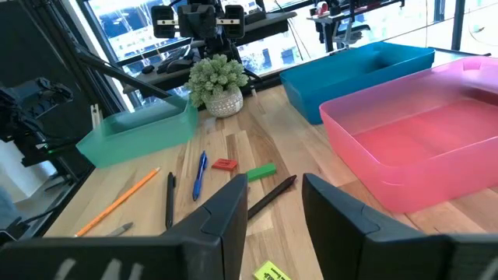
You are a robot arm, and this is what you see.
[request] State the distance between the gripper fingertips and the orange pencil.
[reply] ~40.1 centimetres.
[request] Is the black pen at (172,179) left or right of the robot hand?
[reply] Left.
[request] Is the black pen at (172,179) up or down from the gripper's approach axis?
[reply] Down.
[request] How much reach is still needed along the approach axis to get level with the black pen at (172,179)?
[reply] ~28.4 centimetres.
